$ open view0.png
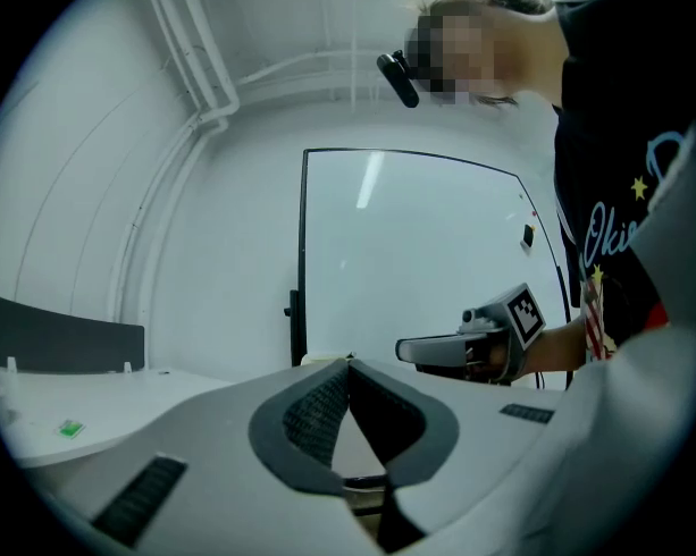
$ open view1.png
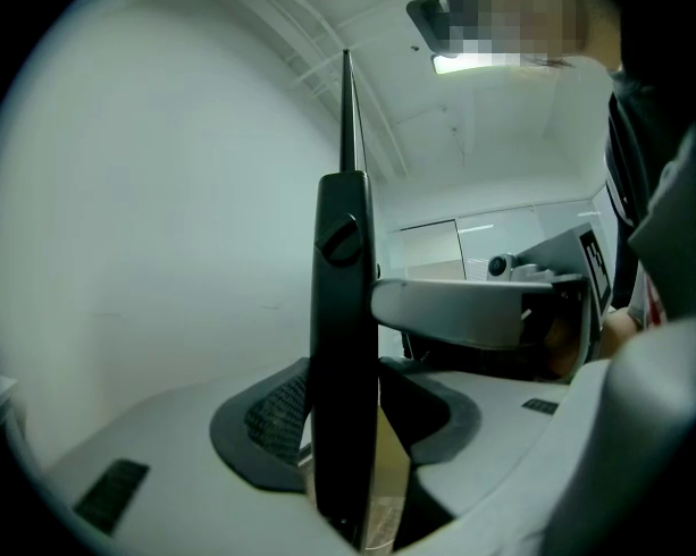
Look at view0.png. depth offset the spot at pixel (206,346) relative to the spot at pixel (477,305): 14.6 inches.
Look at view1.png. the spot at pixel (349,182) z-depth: 3.9 inches.
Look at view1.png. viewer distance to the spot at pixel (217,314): 22.6 inches.
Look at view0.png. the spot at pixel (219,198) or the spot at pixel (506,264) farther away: The spot at pixel (219,198).
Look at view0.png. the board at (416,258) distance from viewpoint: 19.0 inches.
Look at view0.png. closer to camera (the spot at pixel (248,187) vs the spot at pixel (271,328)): The spot at pixel (271,328).
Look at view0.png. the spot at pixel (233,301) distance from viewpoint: 35.5 inches.
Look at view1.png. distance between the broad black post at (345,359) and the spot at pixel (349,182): 4.1 inches.
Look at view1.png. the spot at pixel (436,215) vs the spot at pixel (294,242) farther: The spot at pixel (436,215).
